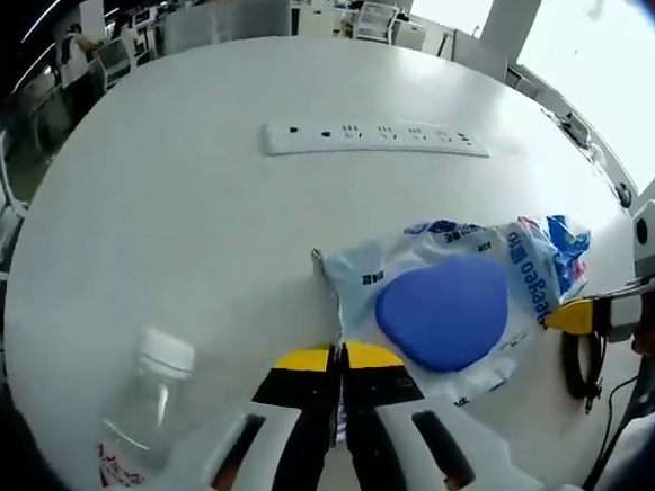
Q1. For the log: distance between the power strip near <378, 137> and the plastic bag near <456, 297>? In m, please. Return JSON.
A1. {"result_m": 0.180}

Q2. How far away does the plastic bag near <456, 297> sit from the point where this was shot? In m, please. Return JSON.
A2. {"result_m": 0.139}

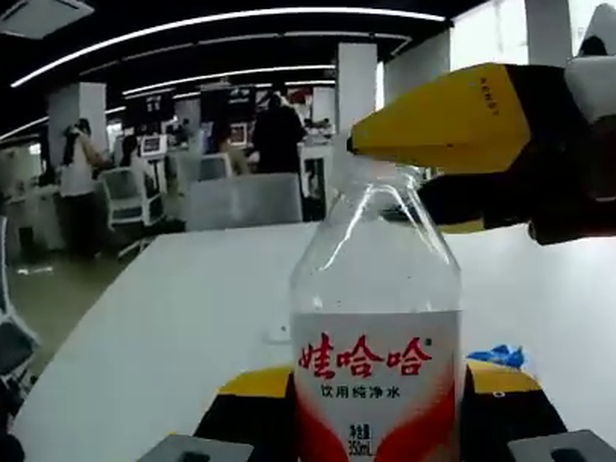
Q3. For the log: distance between the red-and-white label near <374, 395> and the point at <447, 286>? In m, please. Return JSON.
A3. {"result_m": 0.036}

Q4. How far away does the red-and-white label near <374, 395> sit from the point where this was shot? In m, please. Return JSON.
A4. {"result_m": 0.075}

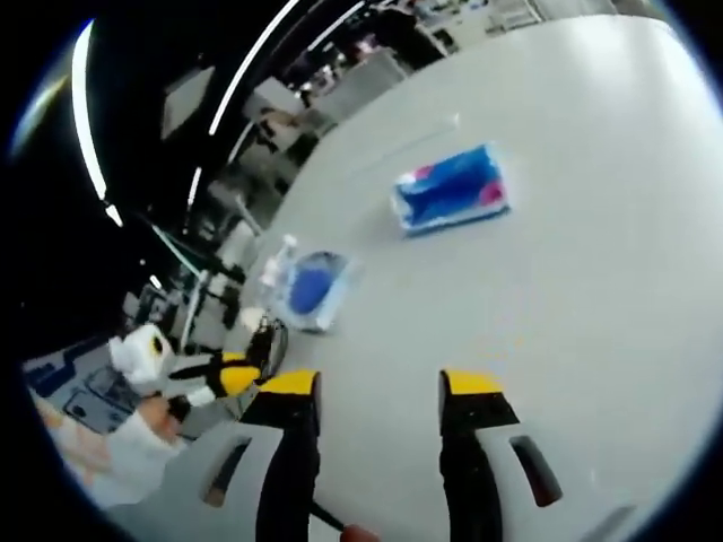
Q5. For the log: distance between the sponge pack near <307, 286> and the point at <368, 190>? In m, please. Return JSON.
A5. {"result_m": 0.199}

Q6. How far away does the tissue pack near <453, 189> sit from the point where this was shot? In m, please. Return JSON.
A6. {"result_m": 0.245}

